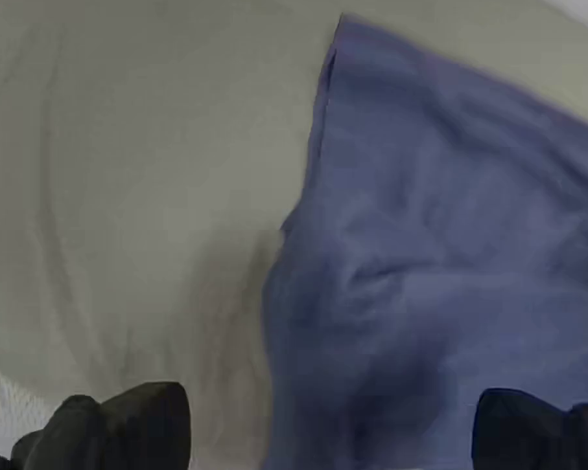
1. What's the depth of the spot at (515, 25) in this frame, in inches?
18.0 inches
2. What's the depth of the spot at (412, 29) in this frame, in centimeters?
33.4 centimeters
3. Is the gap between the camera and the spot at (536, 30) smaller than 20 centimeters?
Nope
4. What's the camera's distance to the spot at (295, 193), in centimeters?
19.8 centimeters
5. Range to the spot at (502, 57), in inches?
14.1 inches
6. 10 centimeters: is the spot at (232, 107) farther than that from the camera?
Yep
